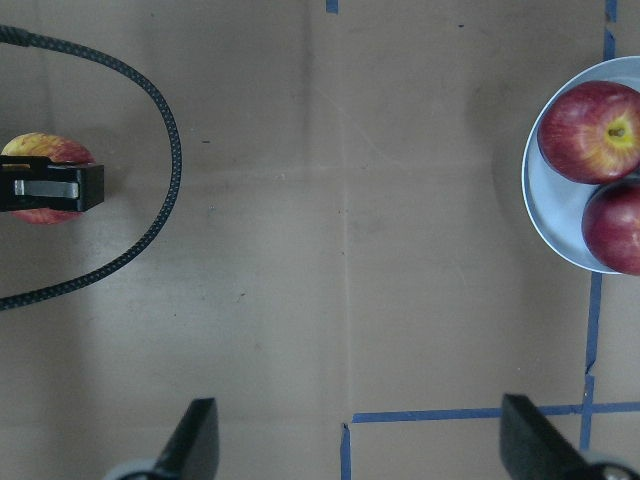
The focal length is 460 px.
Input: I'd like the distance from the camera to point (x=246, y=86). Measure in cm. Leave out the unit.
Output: 39.8
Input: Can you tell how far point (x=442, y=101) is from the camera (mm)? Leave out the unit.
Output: 401
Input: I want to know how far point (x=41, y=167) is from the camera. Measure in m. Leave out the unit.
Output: 0.295
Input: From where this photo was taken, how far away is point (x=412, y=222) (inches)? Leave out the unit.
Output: 16.5
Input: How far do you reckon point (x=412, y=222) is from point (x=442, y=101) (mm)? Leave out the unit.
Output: 108
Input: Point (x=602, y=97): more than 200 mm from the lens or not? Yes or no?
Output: Yes
